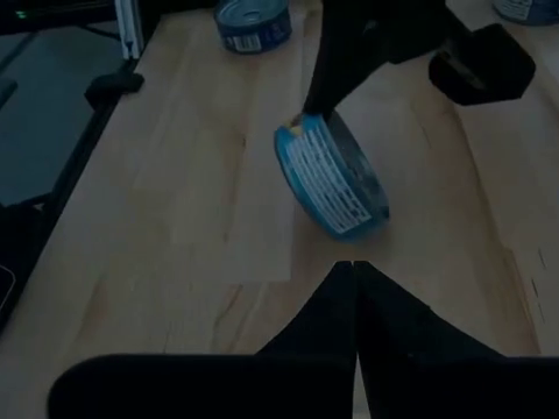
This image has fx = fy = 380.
(1) Could you figure out which of the spot at column 157, row 72 and the spot at column 230, row 243 is farther away?
Solution: The spot at column 157, row 72
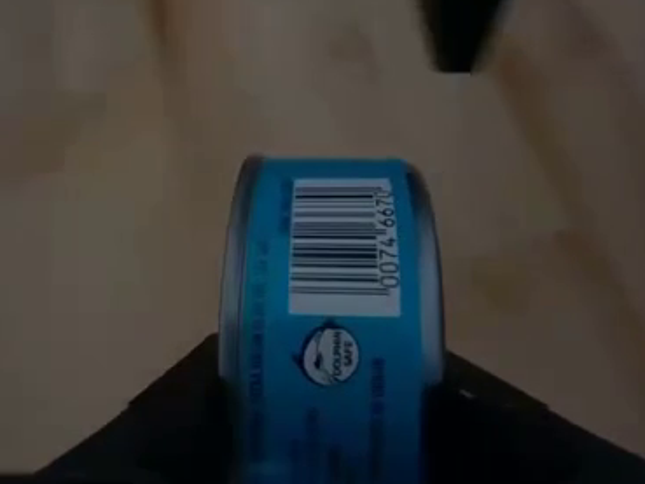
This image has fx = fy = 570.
(2) Could you figure out which of the spot at column 535, row 91 and the spot at column 558, row 292 is farther away?
Solution: The spot at column 535, row 91
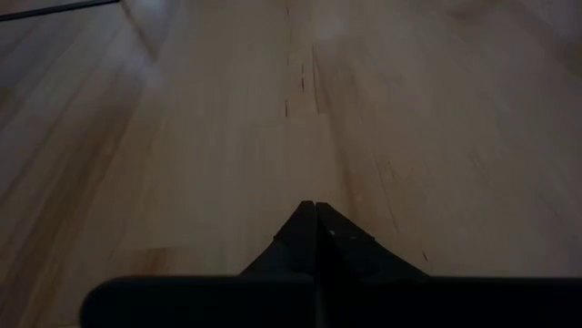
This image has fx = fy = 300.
(3) Could you figure out which of the spot at column 358, row 271 and the spot at column 292, row 130 is farther away?
Solution: The spot at column 292, row 130
